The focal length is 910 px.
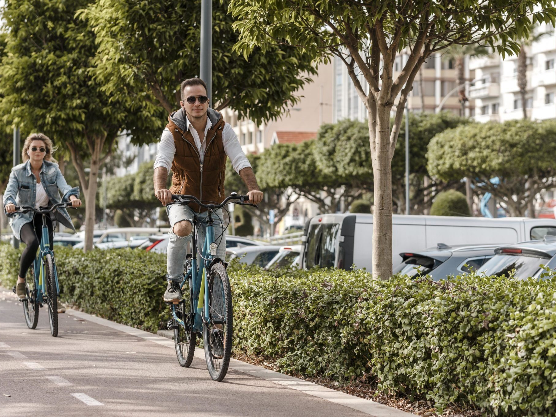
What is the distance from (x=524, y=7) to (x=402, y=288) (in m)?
2.99

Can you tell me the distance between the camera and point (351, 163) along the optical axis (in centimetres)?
5523

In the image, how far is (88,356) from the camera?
26.2 ft

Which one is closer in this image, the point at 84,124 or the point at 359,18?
the point at 359,18

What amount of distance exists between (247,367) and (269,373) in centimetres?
35

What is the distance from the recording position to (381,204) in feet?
25.1

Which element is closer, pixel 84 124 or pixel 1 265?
pixel 84 124

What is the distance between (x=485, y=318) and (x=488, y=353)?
205 millimetres

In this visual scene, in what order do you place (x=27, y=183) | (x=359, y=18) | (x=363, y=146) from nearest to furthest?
1. (x=359, y=18)
2. (x=27, y=183)
3. (x=363, y=146)

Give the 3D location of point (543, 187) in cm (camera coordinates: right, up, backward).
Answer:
(1438, 114, -4965)

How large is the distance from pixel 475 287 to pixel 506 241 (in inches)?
393

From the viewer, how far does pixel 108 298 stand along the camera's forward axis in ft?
38.1

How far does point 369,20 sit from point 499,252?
343 cm

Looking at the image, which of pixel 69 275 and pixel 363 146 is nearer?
pixel 69 275

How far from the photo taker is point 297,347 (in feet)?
23.2

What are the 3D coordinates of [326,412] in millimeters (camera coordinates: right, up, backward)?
(299, -1267, -5677)

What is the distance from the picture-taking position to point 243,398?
6.05 metres

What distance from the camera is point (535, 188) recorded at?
165 feet

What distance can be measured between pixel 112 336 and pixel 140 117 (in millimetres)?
7353

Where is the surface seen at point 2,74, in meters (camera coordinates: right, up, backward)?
(-5.25, 2.55, -17.35)

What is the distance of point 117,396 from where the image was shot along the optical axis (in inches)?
238

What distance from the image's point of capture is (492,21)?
26.0ft

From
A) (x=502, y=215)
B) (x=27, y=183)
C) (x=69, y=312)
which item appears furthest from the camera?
(x=502, y=215)
